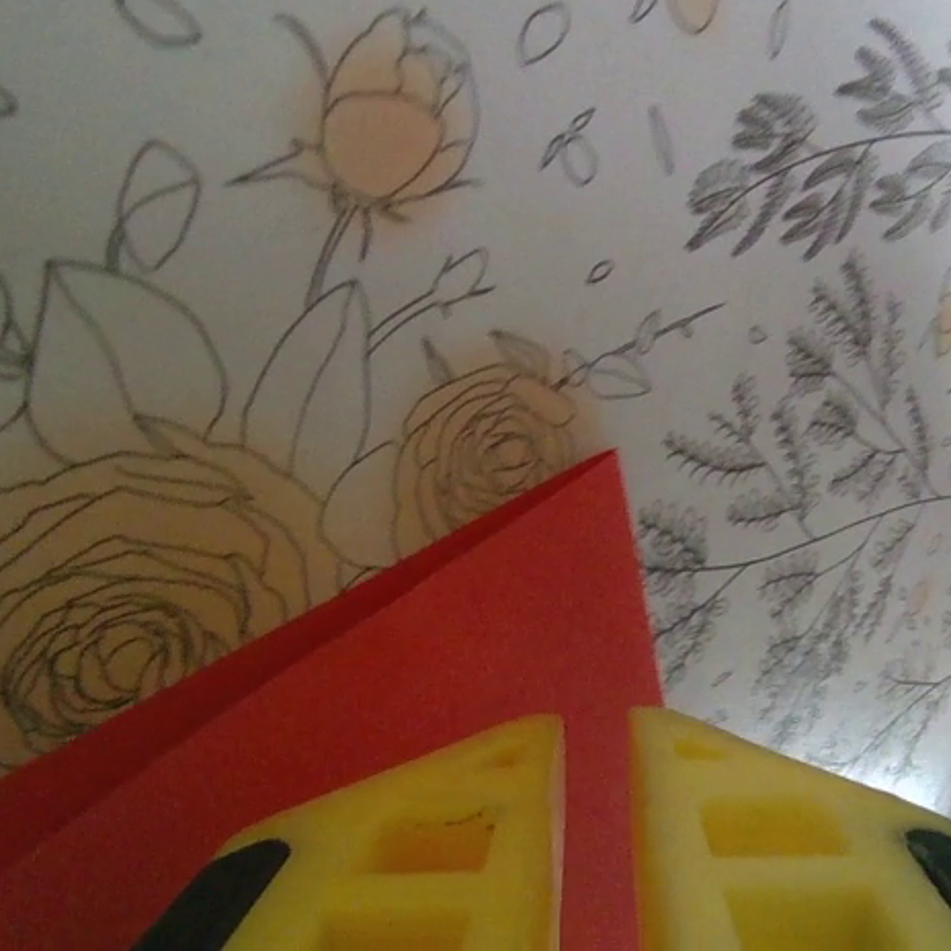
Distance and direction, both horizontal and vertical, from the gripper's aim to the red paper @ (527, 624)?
Left: 9 mm / up: 8 mm
